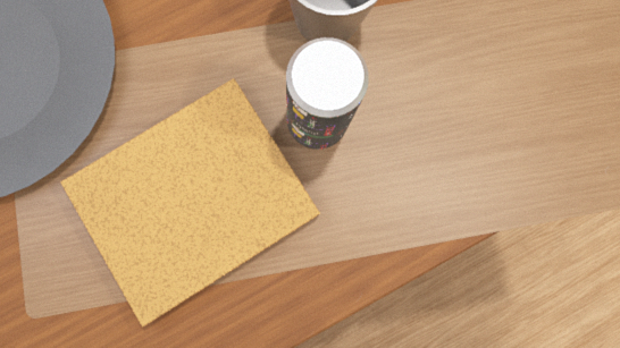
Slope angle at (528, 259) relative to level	0 degrees
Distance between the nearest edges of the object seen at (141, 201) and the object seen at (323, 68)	16 mm
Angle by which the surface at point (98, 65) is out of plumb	78 degrees
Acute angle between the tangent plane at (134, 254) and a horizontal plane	0 degrees
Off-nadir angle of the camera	7 degrees
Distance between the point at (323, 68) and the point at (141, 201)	195 mm
